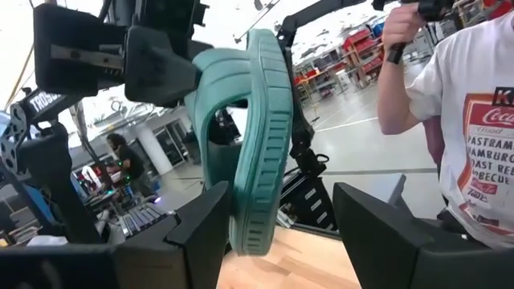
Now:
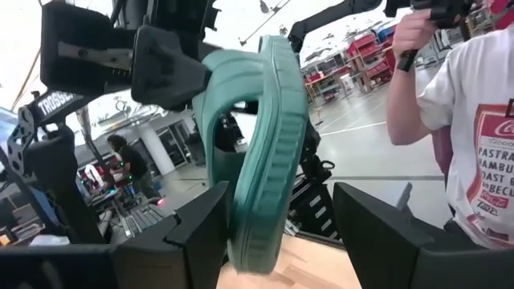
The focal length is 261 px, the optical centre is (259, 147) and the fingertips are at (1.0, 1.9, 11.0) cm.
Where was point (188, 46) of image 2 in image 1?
[178, 46]
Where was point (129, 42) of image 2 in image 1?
[120, 39]
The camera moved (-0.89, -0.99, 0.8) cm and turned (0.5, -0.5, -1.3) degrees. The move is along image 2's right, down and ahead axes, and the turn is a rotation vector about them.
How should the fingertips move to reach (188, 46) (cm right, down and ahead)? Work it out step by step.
Same point in image 1: (178, 46)
Lens distortion: small
Corrected for the turn = (178, 46) rotated by (-0.5, 0.5, 1.3) degrees = (183, 47)
Disparity in x = 183 - 188 = -5 px, too small to triangulate
Estimated depth ≈ 24.0 cm
Right of the camera = (x - centre x) · depth / focal length = (188 - 259) · 24.0 / 261 = -6.5 cm
Down from the camera = (y - centre y) · depth / focal length = (46 - 147) · 24.0 / 261 = -9.3 cm
From the fingertips = (right, down, depth) - fingertips = (-6.5, -9.3, 24.0) - (1.0, 1.9, 11.0) = (-7.5, -11.2, 13.0) cm
Is that point where the fingertips would close? no
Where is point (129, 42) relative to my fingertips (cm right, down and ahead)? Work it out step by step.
Same point in image 1: (120, 39)
Lens distortion: small
Corrected for the turn = (120, 39) rotated by (-0.5, 0.5, 1.3) degrees = (126, 39)
Disparity in x = 126 - 129 = -3 px, too small to triangulate
Estimated depth ≈ 20.6 cm
Right of the camera = (x - centre x) · depth / focal length = (129 - 259) · 20.6 / 261 = -10.3 cm
Down from the camera = (y - centre y) · depth / focal length = (42 - 147) · 20.6 / 261 = -8.3 cm
From the fingertips = (right, down, depth) - fingertips = (-10.3, -8.3, 20.6) - (1.0, 1.9, 11.0) = (-11.3, -10.2, 9.6) cm
Is that point where the fingertips would close? no
